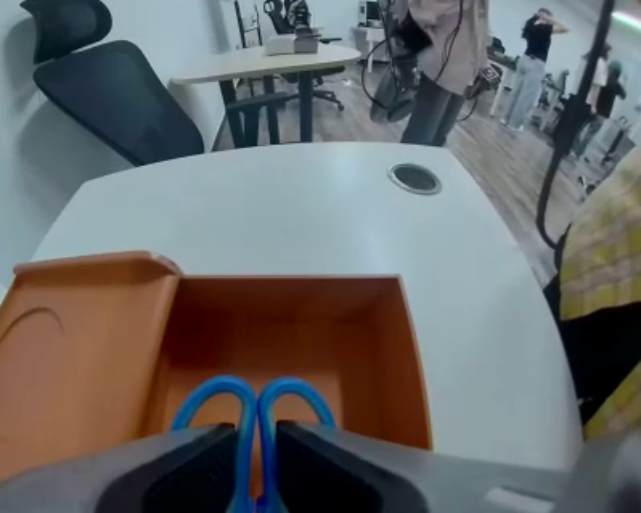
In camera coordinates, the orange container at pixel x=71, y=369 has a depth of 7.1 cm.
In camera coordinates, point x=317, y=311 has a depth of 15.0 cm.
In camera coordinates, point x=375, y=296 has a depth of 14.2 cm.
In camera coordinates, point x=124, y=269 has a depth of 10.2 cm.
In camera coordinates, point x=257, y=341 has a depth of 14.7 cm.
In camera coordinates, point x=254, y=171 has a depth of 28.9 cm.
